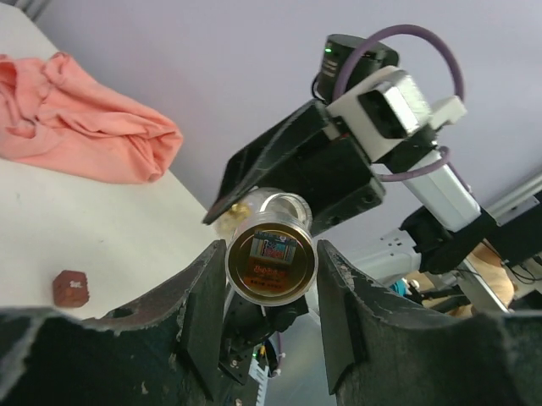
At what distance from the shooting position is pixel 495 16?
0.651m

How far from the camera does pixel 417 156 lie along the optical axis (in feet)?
1.150

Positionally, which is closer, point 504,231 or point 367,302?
point 367,302

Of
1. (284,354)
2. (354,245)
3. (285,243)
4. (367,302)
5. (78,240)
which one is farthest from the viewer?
(354,245)

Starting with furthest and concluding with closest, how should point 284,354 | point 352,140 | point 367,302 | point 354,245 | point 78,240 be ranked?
point 354,245 → point 284,354 → point 78,240 → point 352,140 → point 367,302

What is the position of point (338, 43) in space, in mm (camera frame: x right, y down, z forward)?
(55, -140, 290)

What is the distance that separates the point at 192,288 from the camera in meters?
0.091

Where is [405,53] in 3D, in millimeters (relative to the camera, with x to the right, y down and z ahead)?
(265, -305, 672)

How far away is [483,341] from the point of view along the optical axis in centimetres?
3.2

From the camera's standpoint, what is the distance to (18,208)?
39.0cm

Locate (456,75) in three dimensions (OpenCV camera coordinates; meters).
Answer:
(0.136, -0.095, 0.246)

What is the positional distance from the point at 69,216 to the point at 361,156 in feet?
1.304

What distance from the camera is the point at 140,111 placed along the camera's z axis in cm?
64.2

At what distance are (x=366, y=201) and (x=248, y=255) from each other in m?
0.168

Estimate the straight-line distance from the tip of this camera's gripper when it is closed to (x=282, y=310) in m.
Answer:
0.386

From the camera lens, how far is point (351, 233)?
2.740ft

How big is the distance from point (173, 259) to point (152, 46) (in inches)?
19.17

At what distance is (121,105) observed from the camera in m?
0.614

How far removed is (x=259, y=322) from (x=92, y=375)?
1.707 feet

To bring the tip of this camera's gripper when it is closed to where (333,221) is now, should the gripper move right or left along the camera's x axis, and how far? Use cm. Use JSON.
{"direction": "right", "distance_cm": 4.9}

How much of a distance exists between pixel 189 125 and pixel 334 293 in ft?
2.475

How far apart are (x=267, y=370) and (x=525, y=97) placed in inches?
29.86

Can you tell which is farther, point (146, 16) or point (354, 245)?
point (354, 245)

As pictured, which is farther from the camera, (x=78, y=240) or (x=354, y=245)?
(x=354, y=245)

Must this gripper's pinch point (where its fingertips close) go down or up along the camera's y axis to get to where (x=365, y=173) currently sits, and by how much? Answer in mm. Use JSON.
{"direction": "up", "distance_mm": 42}

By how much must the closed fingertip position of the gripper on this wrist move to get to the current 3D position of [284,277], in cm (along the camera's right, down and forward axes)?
(0.6, 1.2, -1.0)

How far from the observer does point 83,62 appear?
754 mm
